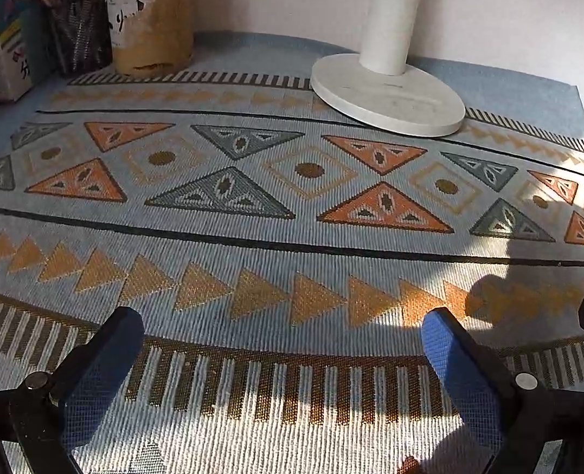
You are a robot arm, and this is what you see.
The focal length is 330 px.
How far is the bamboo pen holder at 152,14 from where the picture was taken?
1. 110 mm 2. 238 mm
2
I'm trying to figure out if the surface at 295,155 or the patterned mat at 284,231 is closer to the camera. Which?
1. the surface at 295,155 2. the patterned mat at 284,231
2
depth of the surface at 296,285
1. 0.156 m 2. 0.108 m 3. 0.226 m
1
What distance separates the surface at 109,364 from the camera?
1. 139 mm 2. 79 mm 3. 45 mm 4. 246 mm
2
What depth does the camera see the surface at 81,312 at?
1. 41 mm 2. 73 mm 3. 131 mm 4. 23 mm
3
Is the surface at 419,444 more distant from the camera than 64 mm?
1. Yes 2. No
1
